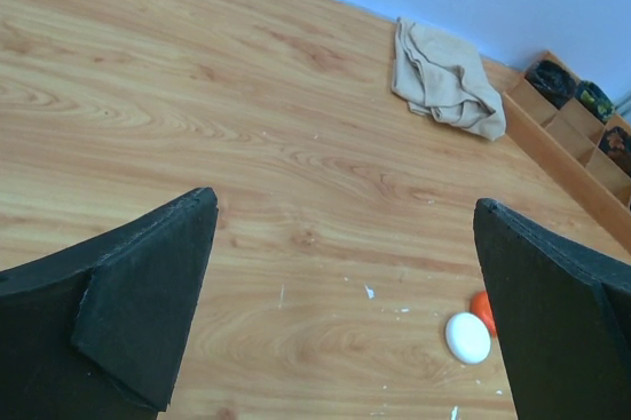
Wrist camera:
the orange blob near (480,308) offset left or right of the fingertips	right 0.146 meters
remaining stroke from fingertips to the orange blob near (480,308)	0.099 meters
